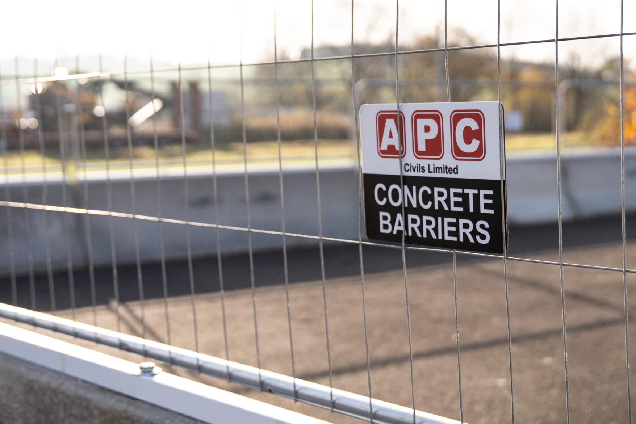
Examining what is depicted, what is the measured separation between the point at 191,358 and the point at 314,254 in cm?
704

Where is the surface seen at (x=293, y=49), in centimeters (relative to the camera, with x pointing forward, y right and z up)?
(999, -30, 205)

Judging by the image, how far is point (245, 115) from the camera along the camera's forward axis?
8.46 ft

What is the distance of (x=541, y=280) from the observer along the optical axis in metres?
8.02

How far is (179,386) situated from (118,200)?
6.90m

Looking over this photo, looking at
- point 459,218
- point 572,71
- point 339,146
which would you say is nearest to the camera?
point 459,218

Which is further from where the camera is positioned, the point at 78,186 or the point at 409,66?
the point at 409,66

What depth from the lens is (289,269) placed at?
29.0 feet

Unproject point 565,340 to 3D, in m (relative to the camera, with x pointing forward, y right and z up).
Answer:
(1.81, 0.57, -0.30)

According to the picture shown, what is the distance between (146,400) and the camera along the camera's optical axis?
290cm

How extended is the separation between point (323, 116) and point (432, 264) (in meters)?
10.2

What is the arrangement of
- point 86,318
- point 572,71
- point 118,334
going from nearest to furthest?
point 118,334 → point 86,318 → point 572,71

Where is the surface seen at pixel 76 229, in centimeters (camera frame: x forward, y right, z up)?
(924, -278, -20)

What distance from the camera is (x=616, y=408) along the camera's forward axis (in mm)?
4508

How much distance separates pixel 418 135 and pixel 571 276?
666 centimetres

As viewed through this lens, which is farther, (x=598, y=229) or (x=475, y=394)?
(x=598, y=229)

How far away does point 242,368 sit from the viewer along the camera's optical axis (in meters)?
2.70

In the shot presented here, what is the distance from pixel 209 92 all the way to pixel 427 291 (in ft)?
15.8

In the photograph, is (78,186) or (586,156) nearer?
(78,186)

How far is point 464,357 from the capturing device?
5.60m

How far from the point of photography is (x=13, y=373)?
3429 millimetres

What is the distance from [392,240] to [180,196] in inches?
313

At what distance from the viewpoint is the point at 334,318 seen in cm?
681
